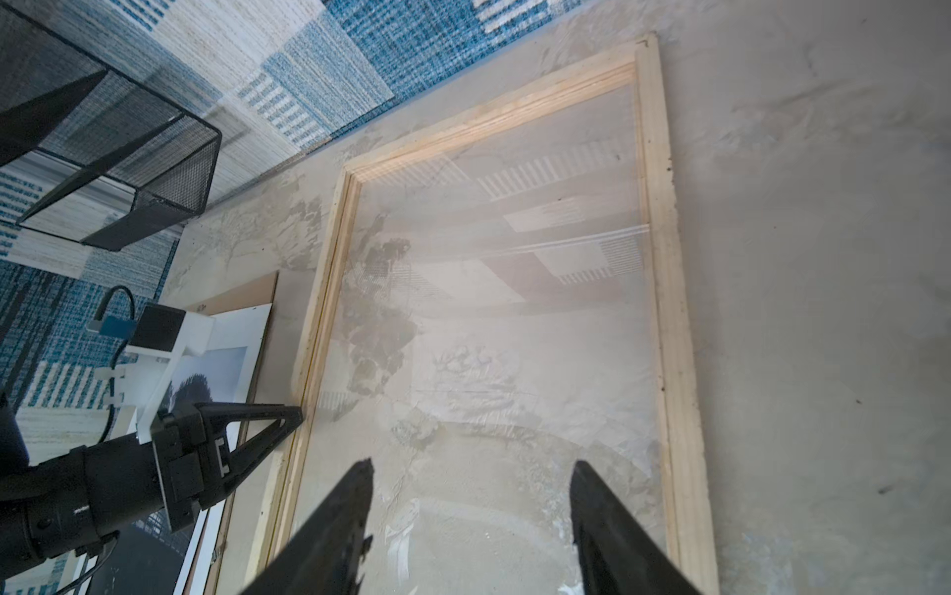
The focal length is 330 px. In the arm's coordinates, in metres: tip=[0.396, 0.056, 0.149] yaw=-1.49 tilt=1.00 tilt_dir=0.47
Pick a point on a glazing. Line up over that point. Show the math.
Glazing: at (514, 335)
Where the gripper would land: (579, 467)
Gap right in the picture ≈ -0.035 m
Gap up in the picture ≈ 0.081 m
Picture right, in the arm's axes = (cos(yaw), sin(yaw)) = (cos(-1.49), sin(-1.49)) = (0.081, -0.997)
Picture up, in the arm's axes = (-sin(yaw), cos(yaw)) = (0.997, 0.081)
Move = gap right * picture right + gap up * picture up = -0.035 * (0.081, -0.997) + 0.081 * (0.997, 0.081) = (0.078, 0.041) m
Goal = tip + move = (0.396, 0.056) + (0.078, 0.041) = (0.474, 0.097) m
Distance to move = sqrt(0.078^2 + 0.041^2) = 0.088 m
Lined up already (within 0.02 m)? 0.088 >= 0.02, so no
